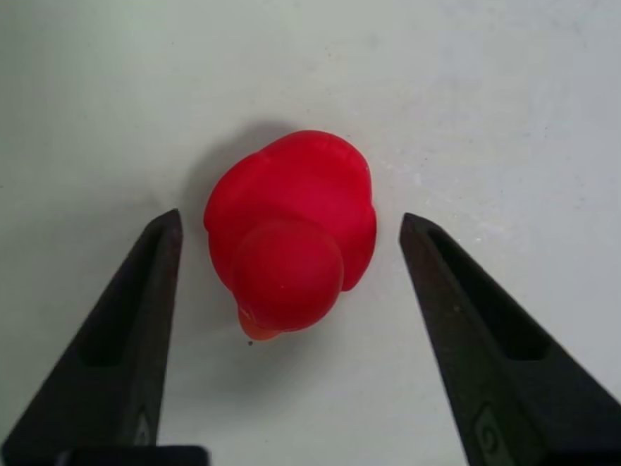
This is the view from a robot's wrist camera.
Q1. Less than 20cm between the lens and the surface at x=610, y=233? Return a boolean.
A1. true

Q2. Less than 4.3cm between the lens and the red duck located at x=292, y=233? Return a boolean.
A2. false

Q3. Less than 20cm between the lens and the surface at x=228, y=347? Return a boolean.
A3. true

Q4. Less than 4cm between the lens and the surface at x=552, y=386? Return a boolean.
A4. false

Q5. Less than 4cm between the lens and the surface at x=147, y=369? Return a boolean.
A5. false

